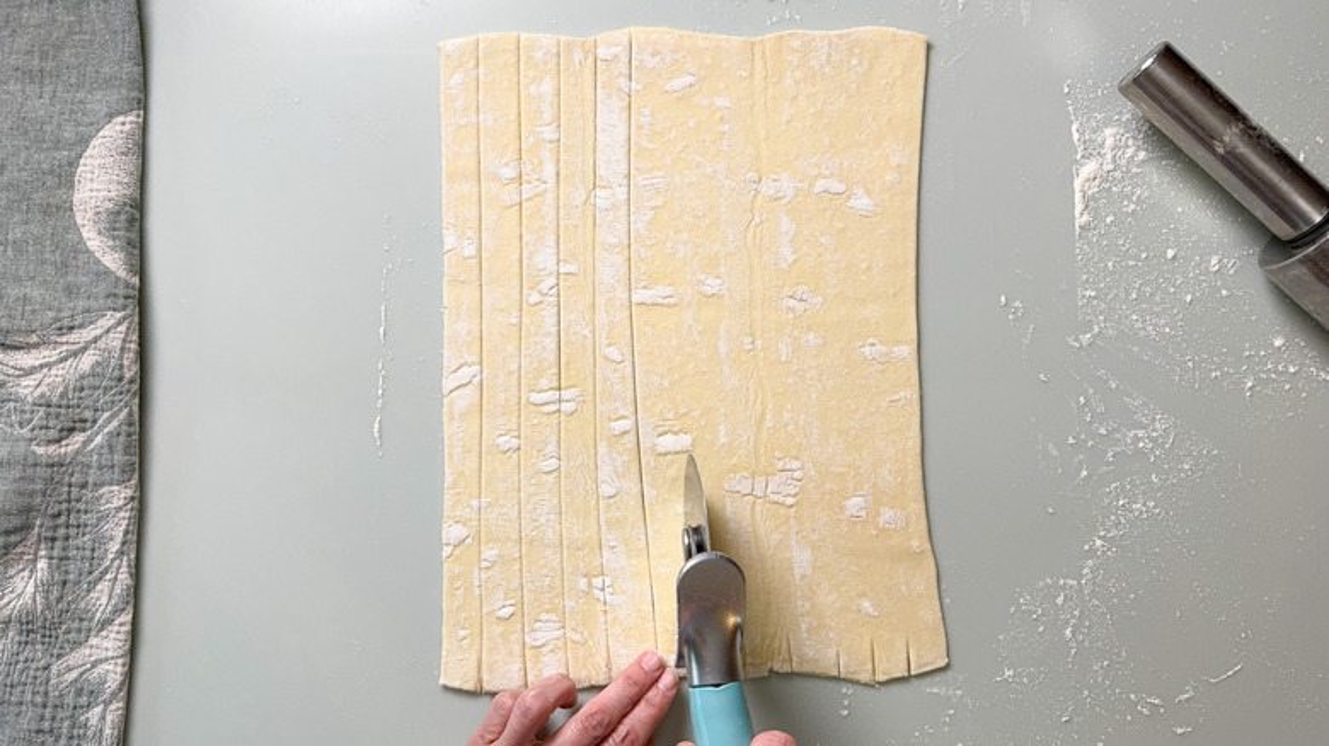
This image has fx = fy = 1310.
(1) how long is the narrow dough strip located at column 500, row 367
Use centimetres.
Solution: 30.7
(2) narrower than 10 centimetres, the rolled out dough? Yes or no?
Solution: no
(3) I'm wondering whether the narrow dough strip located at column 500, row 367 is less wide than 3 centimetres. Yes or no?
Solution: yes
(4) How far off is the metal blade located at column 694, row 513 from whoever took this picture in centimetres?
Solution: 58.9
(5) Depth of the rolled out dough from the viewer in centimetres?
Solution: 61.4
